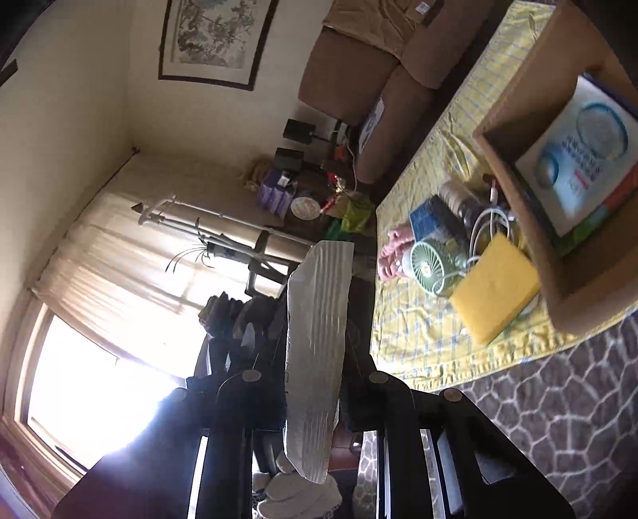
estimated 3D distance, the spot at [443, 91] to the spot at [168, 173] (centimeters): 227.5
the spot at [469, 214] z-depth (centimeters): 26.7
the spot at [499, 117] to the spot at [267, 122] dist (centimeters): 192.1
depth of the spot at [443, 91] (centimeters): 69.3
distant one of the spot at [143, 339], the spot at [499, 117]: spot at [143, 339]
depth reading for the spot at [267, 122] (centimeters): 171.9
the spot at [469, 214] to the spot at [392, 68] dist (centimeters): 133.2
